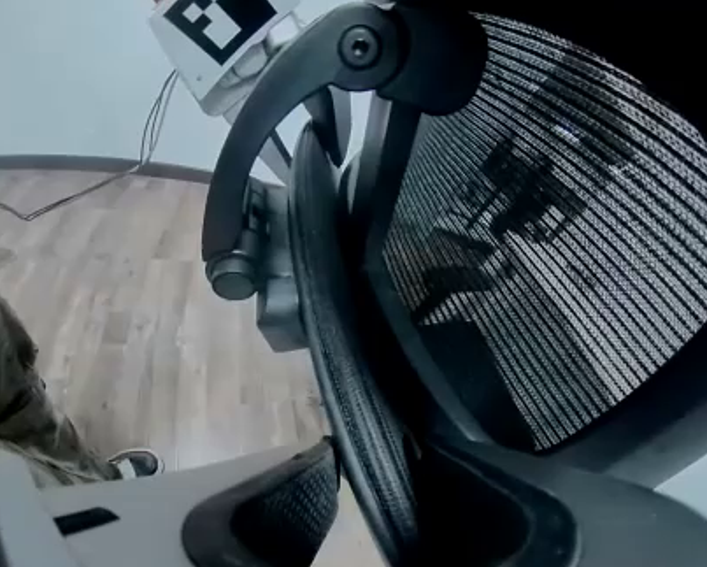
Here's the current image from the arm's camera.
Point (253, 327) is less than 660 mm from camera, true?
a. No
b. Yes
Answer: a.
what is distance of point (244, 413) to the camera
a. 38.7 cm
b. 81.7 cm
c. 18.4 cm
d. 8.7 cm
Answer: b.
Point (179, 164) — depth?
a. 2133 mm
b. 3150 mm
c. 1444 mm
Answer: c.
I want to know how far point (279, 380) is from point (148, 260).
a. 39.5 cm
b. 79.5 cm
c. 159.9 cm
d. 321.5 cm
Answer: b.
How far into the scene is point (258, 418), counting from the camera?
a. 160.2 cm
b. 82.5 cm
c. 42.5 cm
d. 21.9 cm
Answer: b.
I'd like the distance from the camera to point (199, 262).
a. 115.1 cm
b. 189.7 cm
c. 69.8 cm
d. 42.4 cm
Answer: a.
